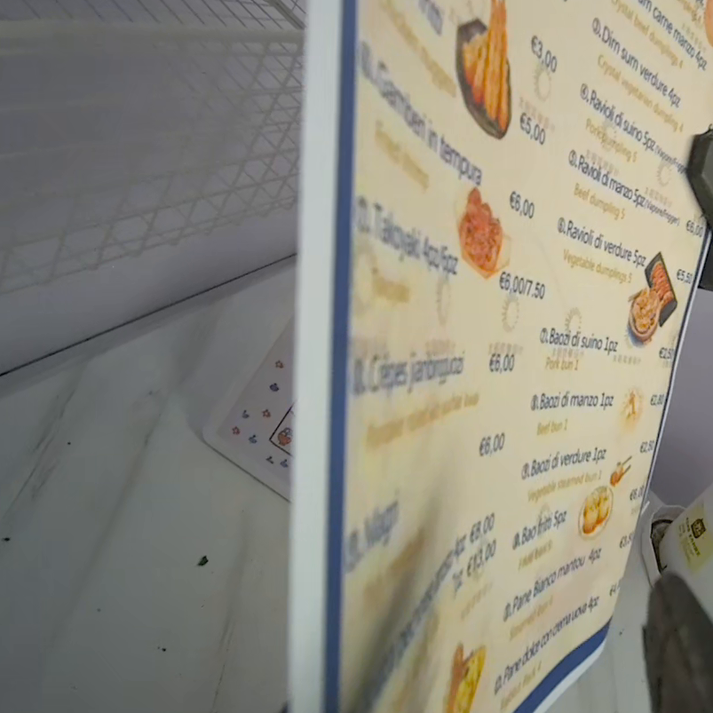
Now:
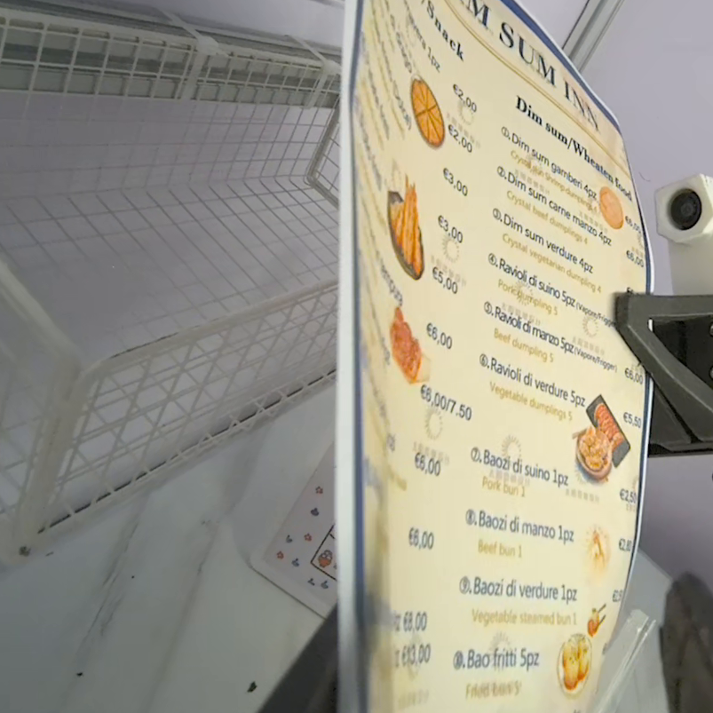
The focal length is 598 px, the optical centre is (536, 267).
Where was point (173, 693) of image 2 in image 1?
[114, 562]
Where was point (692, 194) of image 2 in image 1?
moved
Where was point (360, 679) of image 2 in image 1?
on the gripper
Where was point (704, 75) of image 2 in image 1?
out of view
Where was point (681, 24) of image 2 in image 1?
out of view
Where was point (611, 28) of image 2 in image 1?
out of view
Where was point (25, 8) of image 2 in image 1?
out of view
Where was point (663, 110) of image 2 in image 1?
out of view
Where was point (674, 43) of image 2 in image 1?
out of view
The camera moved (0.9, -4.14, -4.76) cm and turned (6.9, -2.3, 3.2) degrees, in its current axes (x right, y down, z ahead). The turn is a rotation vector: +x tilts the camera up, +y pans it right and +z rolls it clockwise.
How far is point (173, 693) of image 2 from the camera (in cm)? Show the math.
Same point in image 1: (114, 562)
Lens distortion: small, but non-square pixels can throw off triangulation
Depth by eye ≈ 42.5 cm
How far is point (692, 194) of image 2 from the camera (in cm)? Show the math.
Same point in image 1: it moved, so can't triangulate
Depth by eye ≈ 33.4 cm
